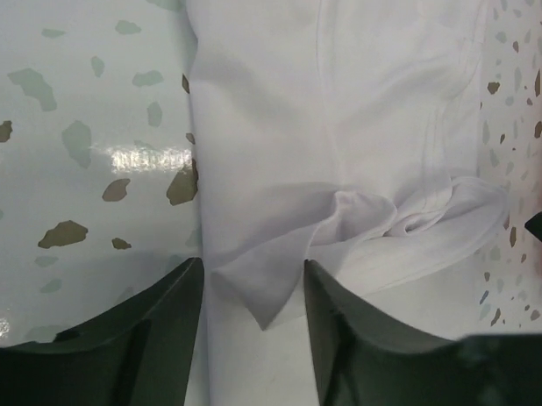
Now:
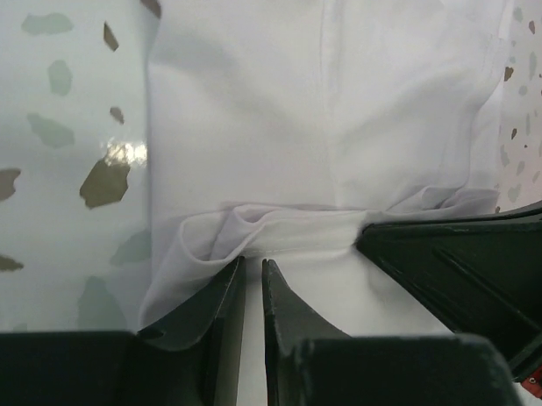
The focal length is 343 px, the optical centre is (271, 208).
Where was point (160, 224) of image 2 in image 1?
[220, 216]
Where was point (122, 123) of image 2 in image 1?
[194, 144]
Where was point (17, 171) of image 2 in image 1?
[128, 180]
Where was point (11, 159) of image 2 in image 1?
[124, 172]
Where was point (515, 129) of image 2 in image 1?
[503, 134]
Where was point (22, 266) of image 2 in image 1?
[130, 246]
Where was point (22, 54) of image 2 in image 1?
[132, 101]
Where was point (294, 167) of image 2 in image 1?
[316, 172]
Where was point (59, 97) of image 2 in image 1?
[153, 128]
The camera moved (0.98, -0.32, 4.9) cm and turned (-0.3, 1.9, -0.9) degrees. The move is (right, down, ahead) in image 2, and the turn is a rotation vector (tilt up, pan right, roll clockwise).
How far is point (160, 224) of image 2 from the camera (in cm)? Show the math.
Match in image 1: (220, 216)
Lens distortion: small
Without the rotation = (220, 216) rotated by (0.3, -1.9, 0.9) degrees = (208, 213)
Shift in x = 208 − 160 = 48 px
Pixels from centre = 208 − 271 = -63 px
Depth = (focal length × move right − pixels from centre × move ahead) / shift = (343 × 0.98 − (-63) × 4.9) / 48 = (336.14 − (-308.7)) / 48 = 644.84 / 48 = 13.4 cm
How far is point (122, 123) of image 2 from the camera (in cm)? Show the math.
Match in image 1: (194, 144)
Lens distortion: small
Without the rotation = (194, 144) rotated by (0.3, -1.9, 0.9) degrees = (183, 140)
Shift in x = 183 − 122 = 61 px
Pixels from centre = 183 − 271 = -88 px
Depth = (focal length × move right − pixels from centre × move ahead) / shift = (343 × 0.98 − (-88) × 4.9) / 61 = (336.14 − (-431.2)) / 61 = 767.34 / 61 = 12.6 cm
